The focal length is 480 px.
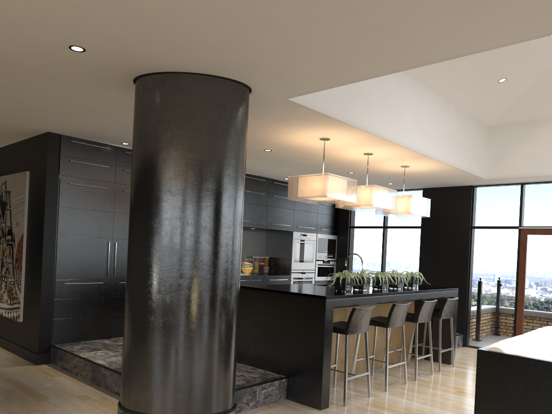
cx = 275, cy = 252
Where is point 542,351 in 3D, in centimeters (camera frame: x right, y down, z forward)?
(252, 93, 450)

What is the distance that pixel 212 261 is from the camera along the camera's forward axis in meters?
3.53

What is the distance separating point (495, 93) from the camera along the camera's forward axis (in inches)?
247

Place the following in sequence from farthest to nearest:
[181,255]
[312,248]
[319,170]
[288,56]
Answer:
1. [312,248]
2. [319,170]
3. [181,255]
4. [288,56]

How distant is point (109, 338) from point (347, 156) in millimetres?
3893

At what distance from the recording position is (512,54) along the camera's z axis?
537cm

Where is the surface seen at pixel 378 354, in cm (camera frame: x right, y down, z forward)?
(136, 136, 631)

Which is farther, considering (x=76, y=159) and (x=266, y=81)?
(x=76, y=159)

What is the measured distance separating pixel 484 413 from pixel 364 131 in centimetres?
285

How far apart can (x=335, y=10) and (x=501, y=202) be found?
6.32 m

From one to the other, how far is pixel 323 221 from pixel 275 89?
5.83m

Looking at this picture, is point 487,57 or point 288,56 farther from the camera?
point 487,57

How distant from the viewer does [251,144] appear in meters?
5.74

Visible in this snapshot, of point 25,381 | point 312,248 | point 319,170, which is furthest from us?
point 312,248

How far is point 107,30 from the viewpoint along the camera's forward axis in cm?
284

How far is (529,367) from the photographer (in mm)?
3623

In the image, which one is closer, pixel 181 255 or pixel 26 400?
pixel 181 255

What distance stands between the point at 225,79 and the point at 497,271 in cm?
607

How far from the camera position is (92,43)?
9.97 ft

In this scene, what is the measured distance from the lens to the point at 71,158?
5747 millimetres

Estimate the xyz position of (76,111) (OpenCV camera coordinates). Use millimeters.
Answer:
(-1957, -1379, 4663)

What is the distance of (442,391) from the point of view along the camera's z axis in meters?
5.30

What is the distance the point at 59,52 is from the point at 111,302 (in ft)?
12.0
